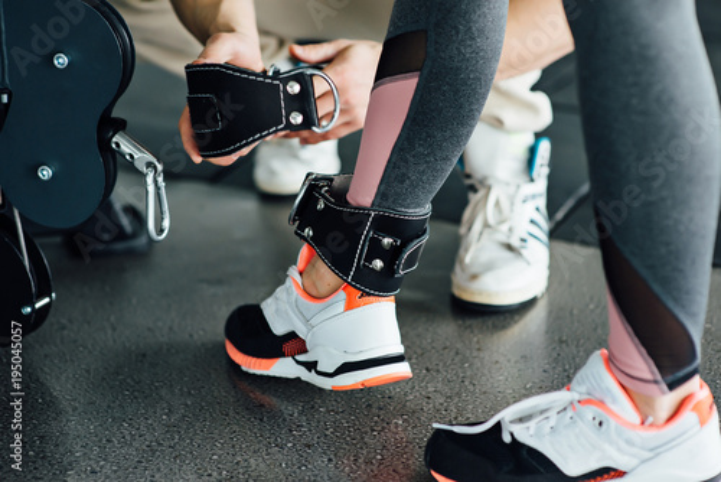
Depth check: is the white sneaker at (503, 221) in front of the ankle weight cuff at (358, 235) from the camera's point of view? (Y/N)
N.
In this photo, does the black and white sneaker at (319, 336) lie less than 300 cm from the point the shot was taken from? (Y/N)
Y.
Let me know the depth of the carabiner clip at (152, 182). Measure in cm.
Looks like 128.4 cm.
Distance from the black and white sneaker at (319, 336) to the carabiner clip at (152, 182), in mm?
They're about 259 mm apart.
